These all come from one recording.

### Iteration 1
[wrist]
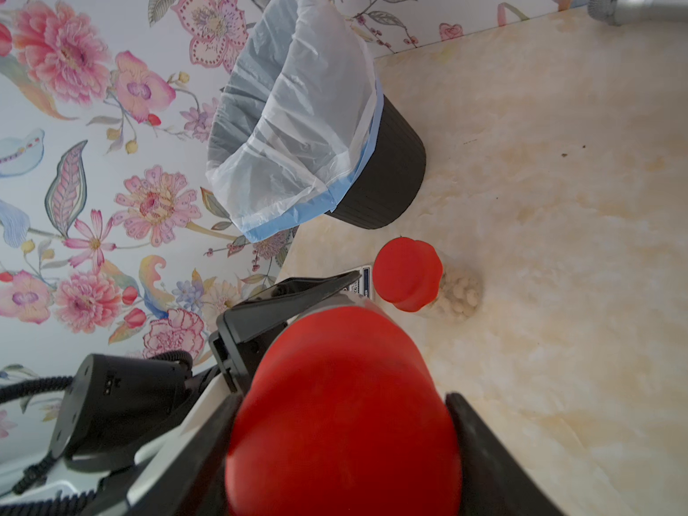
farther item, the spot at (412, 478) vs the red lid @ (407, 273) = red lid @ (407, 273)
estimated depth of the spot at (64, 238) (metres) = 0.534
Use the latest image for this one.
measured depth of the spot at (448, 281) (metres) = 0.367

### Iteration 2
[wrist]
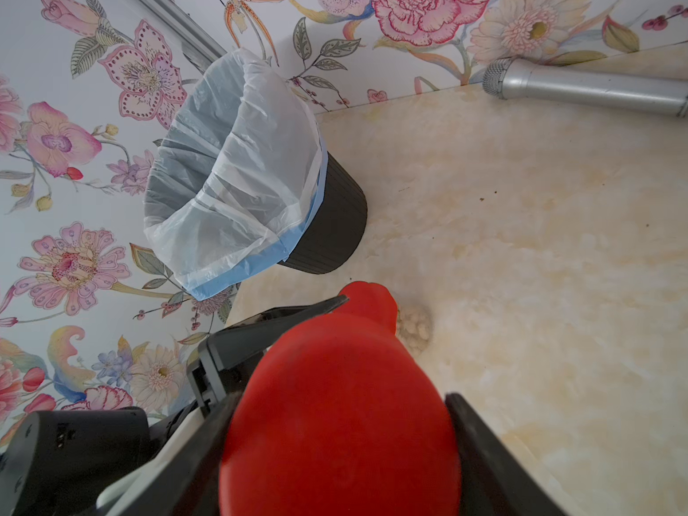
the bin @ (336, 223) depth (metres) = 0.447
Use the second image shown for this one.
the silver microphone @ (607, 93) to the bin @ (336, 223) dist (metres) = 0.348
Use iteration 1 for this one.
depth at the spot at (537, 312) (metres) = 0.321

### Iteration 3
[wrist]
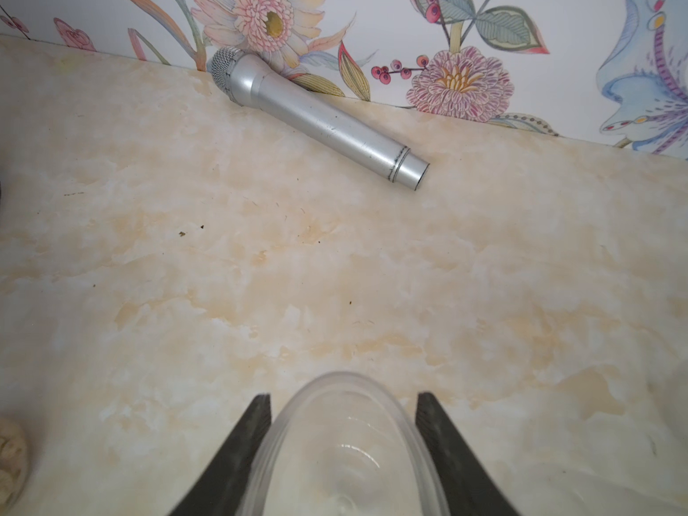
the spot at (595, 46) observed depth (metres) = 0.214
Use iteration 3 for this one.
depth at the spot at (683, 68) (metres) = 0.211
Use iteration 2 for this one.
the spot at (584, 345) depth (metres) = 0.299
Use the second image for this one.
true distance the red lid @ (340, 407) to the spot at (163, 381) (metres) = 0.760
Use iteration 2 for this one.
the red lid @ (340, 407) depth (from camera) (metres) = 0.080
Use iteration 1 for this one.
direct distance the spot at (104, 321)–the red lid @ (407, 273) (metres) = 0.648
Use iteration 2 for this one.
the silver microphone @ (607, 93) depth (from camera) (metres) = 0.325
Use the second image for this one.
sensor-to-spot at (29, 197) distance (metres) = 0.470
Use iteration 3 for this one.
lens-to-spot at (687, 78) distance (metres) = 0.216
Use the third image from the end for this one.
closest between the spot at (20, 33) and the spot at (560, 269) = spot at (560, 269)
